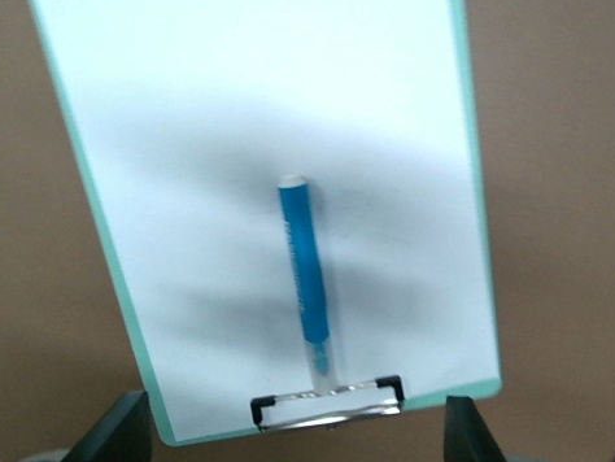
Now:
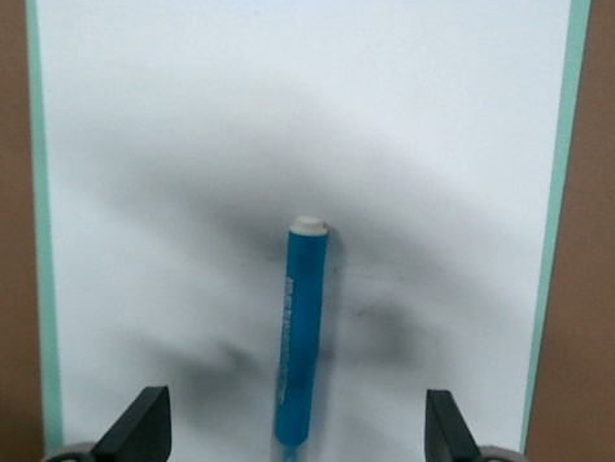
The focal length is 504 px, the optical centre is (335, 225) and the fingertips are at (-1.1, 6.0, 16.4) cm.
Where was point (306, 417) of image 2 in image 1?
[325, 319]
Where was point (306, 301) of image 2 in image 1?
[303, 235]
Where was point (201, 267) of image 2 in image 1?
[222, 228]
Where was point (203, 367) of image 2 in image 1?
[241, 300]
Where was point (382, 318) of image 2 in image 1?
[363, 236]
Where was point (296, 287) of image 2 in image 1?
[293, 227]
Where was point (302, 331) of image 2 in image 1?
[306, 258]
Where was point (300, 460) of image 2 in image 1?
[328, 352]
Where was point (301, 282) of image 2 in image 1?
[296, 222]
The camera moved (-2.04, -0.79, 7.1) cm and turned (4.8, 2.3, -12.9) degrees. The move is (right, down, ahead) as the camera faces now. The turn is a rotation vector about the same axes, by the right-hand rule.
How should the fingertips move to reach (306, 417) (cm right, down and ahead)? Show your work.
Same point in image 1: (325, 319)
Lens distortion: small
With the camera's turn undone = (325, 319) rotated by (-4.8, -2.3, 12.9) degrees = (279, 356)
Disparity in y = 356 - 417 = -61 px
Pixels from centre = 356 - 225 = 131 px
Depth = (focal length * move down - pixels from centre * move ahead) / disparity = (504 * (-0.79) - 131 * 7.1) / (-61) = (-398.16 - 930.1) / (-61) = -1328.26 / (-61) = 21.8 cm
Right of the camera = (x - centre x) * depth / focal length = (306 - 335) * 21.8 / 504 = -1.3 cm
Down from the camera = (y - centre y) * depth / focal length = (417 - 225) * 21.8 / 504 = 8.3 cm
From the fingertips = (right, down, depth) - fingertips = (-1.3, 8.3, 21.8) - (-1.1, 6.0, 16.4) = (-0.2, 2.3, 5.4) cm
Is that point where the fingertips would close? no
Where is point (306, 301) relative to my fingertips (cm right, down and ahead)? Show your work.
Same point in image 1: (303, 235)
Lens distortion: small
With the camera's turn undone = (303, 235) rotated by (-4.8, -2.3, 12.9) degrees = (276, 267)
Disparity in y = 267 - 301 = -34 px
Pixels from centre = 267 - 225 = 42 px
Depth = (focal length * move down - pixels from centre * move ahead) / disparity = (504 * (-0.79) - 42 * 7.1) / (-34) = (-398.16 - 298.2) / (-34) = -696.36 / (-34) = 20.5 cm
Right of the camera = (x - centre x) * depth / focal length = (306 - 335) * 20.5 / 504 = -1.2 cm
Down from the camera = (y - centre y) * depth / focal length = (301 - 225) * 20.5 / 504 = 3.1 cm
From the fingertips = (right, down, depth) - fingertips = (-1.2, 3.1, 20.5) - (-1.1, 6.0, 16.4) = (-0.1, -2.9, 4.1) cm
Is that point where the fingertips would close? no
